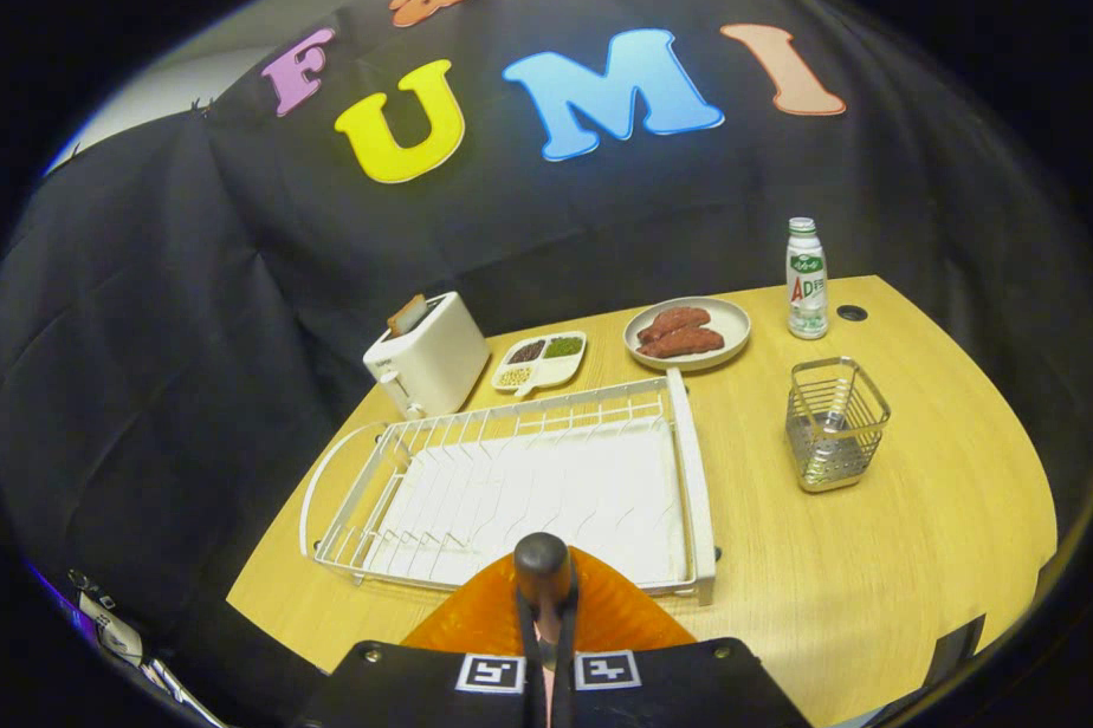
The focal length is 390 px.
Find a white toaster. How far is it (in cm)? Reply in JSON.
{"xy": [426, 364], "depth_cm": 54.8}
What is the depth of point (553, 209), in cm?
63.4
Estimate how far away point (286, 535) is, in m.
0.485
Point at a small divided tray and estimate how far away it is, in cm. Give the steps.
Position in the image: (531, 374)
Endpoints: (491, 377), (586, 348)
Span in pixels = √((586 − 491)² + (377 − 348)²) = 99 px
True span ≈ 16.6 cm
Distance = focal length × true span / span in pixels = 390 × 16.6 / 99 = 65.4 cm
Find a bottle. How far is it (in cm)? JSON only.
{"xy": [804, 249], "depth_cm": 38.0}
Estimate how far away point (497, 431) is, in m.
0.525
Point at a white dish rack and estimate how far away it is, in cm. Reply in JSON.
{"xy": [573, 465], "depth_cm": 42.0}
